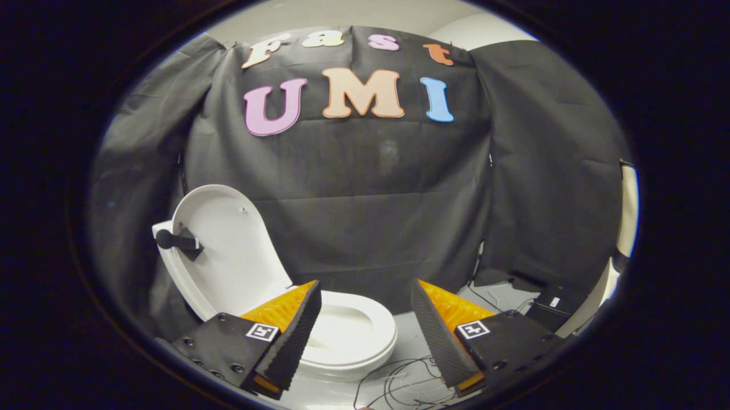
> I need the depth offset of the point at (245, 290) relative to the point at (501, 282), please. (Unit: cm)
-50.1 cm.
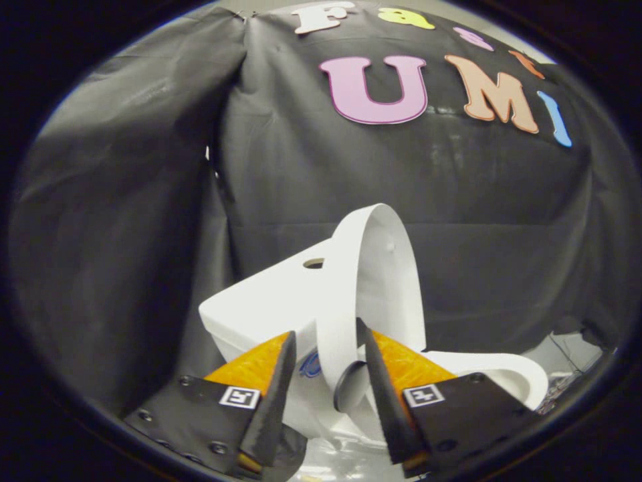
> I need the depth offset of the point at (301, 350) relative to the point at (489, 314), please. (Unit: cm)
-42.4 cm.
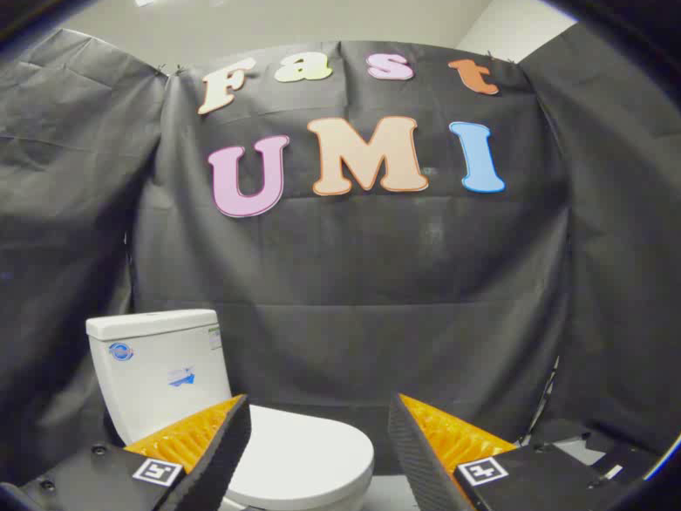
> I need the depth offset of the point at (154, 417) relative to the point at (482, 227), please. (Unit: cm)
-39.0 cm.
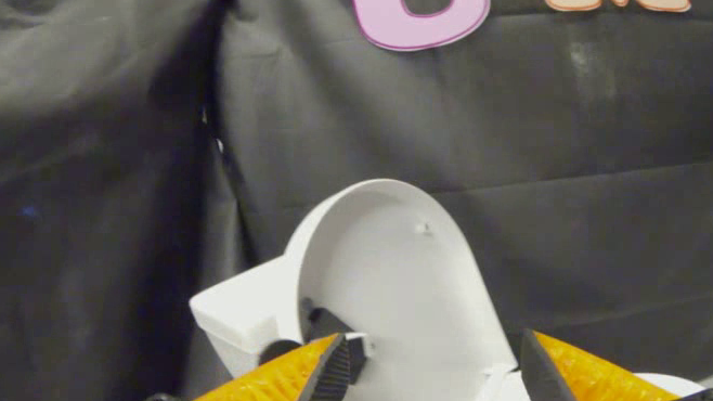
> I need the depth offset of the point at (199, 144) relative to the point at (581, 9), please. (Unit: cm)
20.9 cm.
